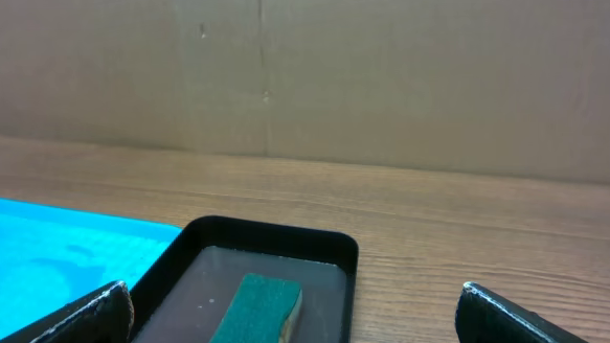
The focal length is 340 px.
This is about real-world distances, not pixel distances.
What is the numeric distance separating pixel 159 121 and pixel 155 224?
1.026 ft

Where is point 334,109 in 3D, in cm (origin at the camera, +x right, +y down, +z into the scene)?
(5.0, -10.7, 58.9)

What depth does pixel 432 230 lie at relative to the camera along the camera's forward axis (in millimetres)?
442

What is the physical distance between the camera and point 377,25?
0.519 meters

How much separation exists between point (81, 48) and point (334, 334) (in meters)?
0.660

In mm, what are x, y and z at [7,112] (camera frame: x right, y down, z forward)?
(-657, -131, 720)

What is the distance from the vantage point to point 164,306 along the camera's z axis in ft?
1.029

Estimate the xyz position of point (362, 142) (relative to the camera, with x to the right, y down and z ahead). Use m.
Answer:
(0.102, -0.051, 0.611)

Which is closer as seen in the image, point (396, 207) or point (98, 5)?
point (396, 207)

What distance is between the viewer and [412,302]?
331 mm

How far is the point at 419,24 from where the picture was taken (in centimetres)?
51.0

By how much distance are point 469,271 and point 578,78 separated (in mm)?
360

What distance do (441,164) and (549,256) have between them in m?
0.240

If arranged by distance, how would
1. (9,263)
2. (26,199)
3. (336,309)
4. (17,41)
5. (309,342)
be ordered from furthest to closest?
(17,41) > (26,199) > (9,263) > (336,309) > (309,342)

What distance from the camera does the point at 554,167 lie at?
1.904 ft

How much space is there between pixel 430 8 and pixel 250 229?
40.4 centimetres

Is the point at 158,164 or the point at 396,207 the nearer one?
the point at 396,207

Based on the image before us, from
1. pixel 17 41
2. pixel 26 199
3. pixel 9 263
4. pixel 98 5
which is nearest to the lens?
pixel 9 263

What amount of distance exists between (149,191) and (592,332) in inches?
21.69

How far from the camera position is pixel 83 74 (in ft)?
2.097

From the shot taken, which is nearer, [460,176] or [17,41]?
[460,176]

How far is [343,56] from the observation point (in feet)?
1.794

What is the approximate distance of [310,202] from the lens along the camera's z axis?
50.0cm
